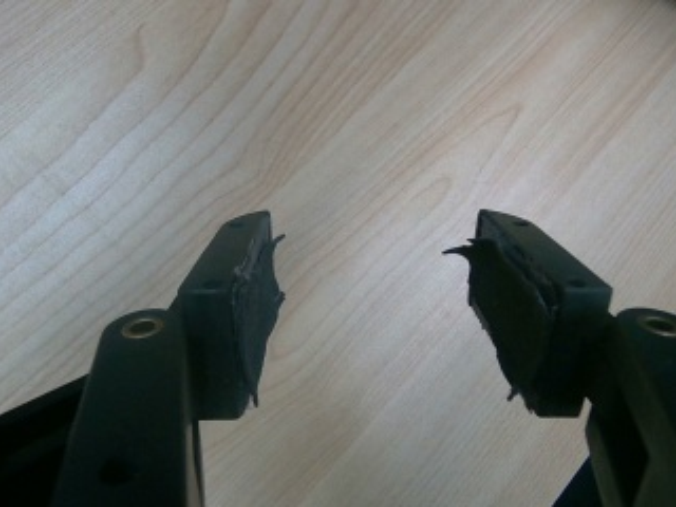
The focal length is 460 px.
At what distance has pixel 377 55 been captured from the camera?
0.197 meters

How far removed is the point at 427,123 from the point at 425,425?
12.6cm

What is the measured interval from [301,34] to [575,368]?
0.169 m

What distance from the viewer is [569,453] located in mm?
194

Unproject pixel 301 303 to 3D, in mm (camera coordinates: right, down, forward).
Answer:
(-15, 20, 182)

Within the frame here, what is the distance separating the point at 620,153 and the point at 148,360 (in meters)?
0.223

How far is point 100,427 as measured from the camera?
56 mm

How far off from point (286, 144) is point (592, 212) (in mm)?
140

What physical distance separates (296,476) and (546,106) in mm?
191

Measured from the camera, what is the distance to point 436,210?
0.194 metres

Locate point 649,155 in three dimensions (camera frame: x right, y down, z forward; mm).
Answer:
(147, -46, 213)

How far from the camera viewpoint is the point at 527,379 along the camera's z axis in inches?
3.31

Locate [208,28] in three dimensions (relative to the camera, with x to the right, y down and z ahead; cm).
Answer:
(-5.3, -9.2, 18.6)

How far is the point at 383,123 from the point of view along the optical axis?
19.4 cm

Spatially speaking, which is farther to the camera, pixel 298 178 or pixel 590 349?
pixel 298 178

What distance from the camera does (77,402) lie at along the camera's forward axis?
0.072 meters

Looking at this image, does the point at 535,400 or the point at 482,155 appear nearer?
the point at 535,400

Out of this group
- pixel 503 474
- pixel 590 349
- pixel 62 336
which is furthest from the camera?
pixel 503 474

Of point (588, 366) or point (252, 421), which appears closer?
point (588, 366)

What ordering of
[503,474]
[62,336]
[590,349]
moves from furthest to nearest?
[503,474]
[62,336]
[590,349]

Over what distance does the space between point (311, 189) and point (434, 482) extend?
0.422 ft

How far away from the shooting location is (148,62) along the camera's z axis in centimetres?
18.2

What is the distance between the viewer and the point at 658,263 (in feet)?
0.685
